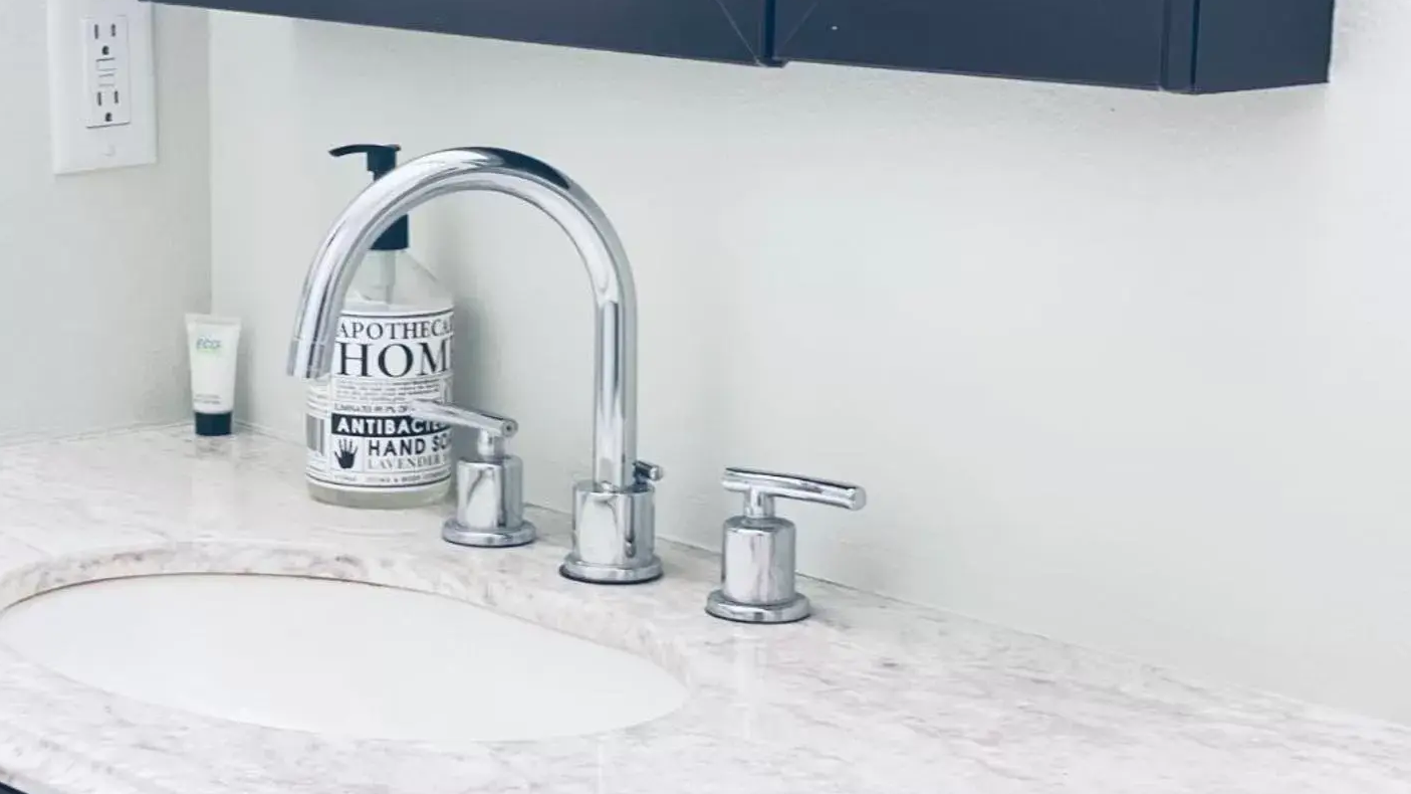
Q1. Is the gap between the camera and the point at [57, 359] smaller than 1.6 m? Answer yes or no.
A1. no

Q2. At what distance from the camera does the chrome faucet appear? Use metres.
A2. 2.10 m

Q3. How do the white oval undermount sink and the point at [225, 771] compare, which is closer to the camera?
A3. the point at [225, 771]

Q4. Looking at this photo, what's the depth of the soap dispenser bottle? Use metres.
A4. 2.24 m

